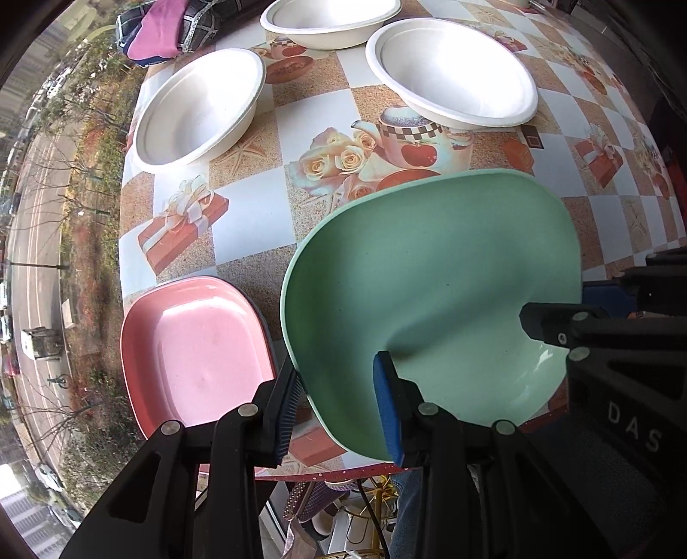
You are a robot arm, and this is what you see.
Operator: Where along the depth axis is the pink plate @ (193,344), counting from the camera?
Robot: approximately 184 mm
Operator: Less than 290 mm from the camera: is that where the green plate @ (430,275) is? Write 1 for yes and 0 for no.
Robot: 1
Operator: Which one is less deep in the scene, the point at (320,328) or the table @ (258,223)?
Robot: the point at (320,328)
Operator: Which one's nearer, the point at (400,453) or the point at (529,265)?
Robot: the point at (400,453)
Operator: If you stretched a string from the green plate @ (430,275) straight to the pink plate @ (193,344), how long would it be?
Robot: approximately 176 mm
